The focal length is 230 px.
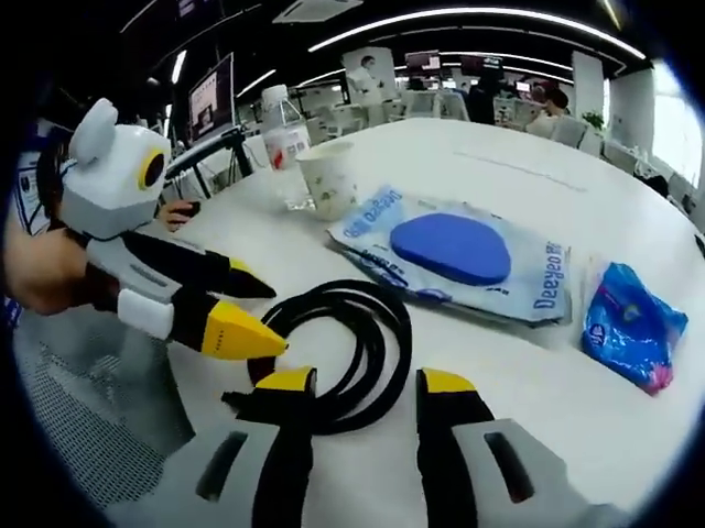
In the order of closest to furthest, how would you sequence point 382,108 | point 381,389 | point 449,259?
point 381,389 → point 449,259 → point 382,108

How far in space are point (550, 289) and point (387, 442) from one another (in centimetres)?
14.6

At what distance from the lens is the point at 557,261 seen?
0.138 meters

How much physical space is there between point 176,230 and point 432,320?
1.733ft

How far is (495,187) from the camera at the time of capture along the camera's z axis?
291mm

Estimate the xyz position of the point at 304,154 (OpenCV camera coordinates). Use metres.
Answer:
(-0.071, -0.139, 0.253)

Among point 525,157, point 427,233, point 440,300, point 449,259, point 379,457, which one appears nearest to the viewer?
point 379,457

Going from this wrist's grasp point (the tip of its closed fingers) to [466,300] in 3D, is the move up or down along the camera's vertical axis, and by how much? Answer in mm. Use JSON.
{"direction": "up", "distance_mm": 34}

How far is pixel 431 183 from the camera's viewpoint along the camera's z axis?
32.0 centimetres

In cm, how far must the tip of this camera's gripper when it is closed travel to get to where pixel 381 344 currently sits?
1.4

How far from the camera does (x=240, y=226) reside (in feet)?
1.032

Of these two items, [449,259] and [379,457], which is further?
[449,259]

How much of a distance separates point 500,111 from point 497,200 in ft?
9.816

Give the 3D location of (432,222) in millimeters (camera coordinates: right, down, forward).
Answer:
(67, -44, 215)

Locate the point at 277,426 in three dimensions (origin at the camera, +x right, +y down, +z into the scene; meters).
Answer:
(-0.027, 0.051, 0.058)

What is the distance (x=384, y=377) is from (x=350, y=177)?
20.3 cm

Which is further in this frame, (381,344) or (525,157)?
(525,157)

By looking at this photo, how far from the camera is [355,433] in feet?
0.340

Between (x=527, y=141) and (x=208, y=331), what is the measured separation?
2.913 feet

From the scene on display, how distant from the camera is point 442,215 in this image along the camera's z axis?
0.222 meters

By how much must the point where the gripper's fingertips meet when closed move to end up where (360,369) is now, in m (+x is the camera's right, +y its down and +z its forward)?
(-0.013, 0.007, 0.006)

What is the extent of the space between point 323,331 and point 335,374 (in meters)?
0.035

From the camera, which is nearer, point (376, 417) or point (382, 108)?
point (376, 417)

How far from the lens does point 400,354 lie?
131 mm

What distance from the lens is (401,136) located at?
0.604m

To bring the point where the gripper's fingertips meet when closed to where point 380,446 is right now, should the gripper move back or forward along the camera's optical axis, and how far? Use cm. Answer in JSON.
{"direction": "back", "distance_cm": 3.1}

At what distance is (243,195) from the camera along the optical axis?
430 mm
